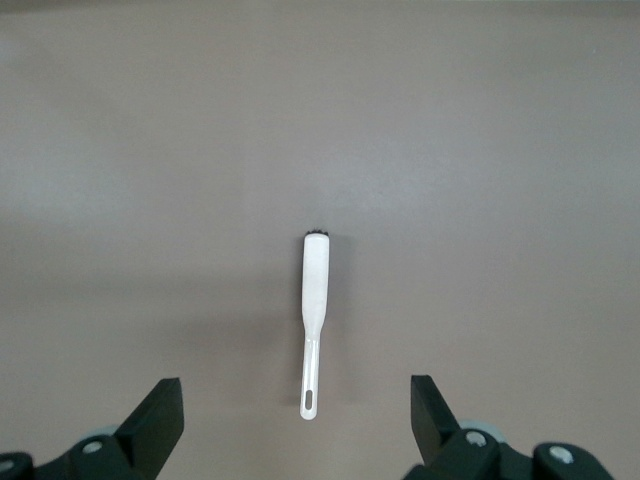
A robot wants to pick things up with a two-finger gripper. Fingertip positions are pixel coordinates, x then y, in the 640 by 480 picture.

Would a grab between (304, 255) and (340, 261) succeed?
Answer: No

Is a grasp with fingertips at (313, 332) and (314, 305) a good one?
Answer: No

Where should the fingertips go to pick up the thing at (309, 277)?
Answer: [[297, 318], [329, 320]]

